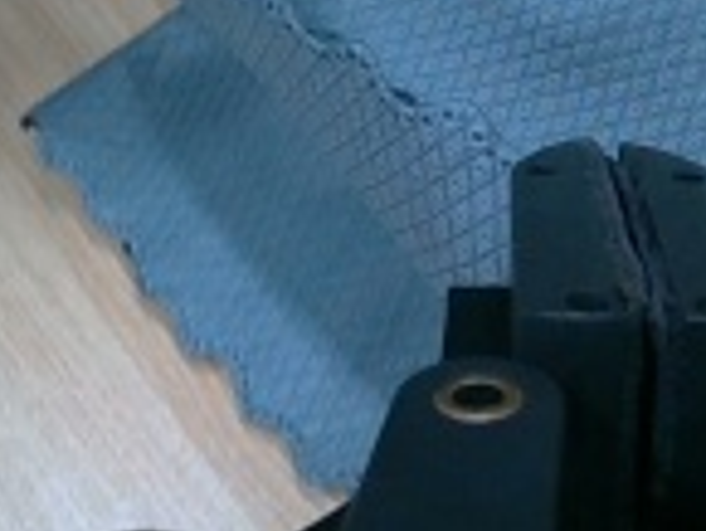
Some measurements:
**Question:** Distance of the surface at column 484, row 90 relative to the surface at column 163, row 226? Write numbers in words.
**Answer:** Six centimetres

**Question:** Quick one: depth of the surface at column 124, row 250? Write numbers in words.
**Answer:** Seventeen centimetres

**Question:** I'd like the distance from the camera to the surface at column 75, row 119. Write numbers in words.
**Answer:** Nineteen centimetres

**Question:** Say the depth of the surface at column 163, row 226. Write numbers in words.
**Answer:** Seventeen centimetres

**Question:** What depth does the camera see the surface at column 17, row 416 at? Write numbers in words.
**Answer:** Sixteen centimetres

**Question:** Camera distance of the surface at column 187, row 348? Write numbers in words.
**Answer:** Sixteen centimetres

